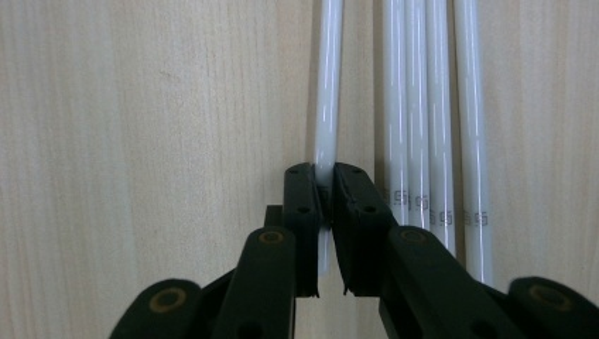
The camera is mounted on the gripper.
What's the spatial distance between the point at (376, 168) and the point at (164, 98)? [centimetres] roughly 7.7 cm
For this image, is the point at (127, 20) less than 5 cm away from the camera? no
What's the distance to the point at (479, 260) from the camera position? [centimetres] Its depth is about 10.9 cm.
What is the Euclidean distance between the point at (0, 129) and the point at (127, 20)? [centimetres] That's roughly 5.8 cm.
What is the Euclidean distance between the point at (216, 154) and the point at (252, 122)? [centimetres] Around 1.7 cm.
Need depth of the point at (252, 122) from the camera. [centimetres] Somewhere near 10.6 cm.
